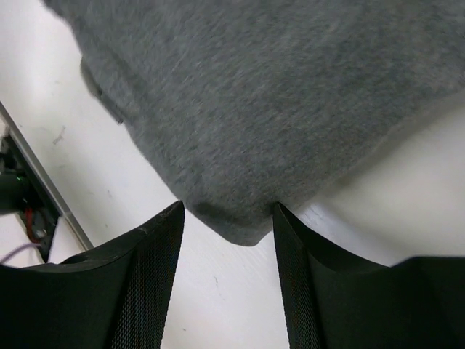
Question: Determine if the end effector, advanced 0.02 m along its pointing direction, would still be short of the grey fabric at (247, 109). Answer yes or no.
Answer: yes

Question: What lateral correction lines the TCP up with the grey fabric at (247, 109), in m? Use a full sentence.
Answer: Measured sideways from the fingers, the position of the grey fabric at (247, 109) is 0.010 m to the right.

